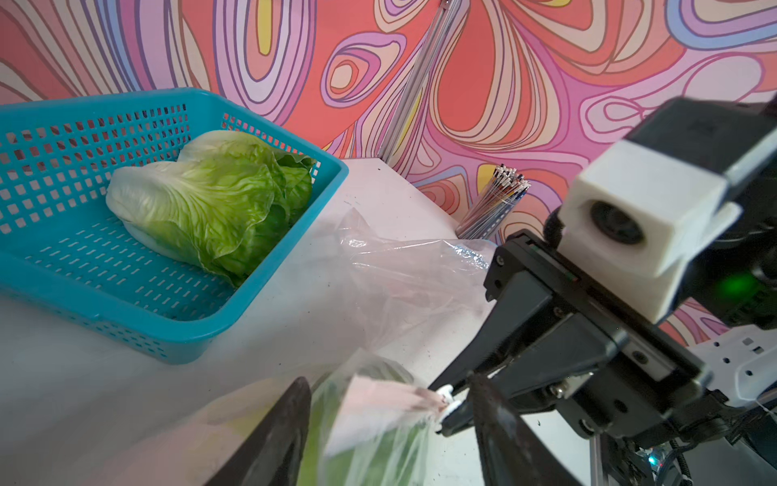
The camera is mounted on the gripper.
1. By how much, and which way, is the teal basket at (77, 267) off to the side of the gripper?
30.5 cm to the left
2. What is the depth value of the teal basket?
26.5 cm
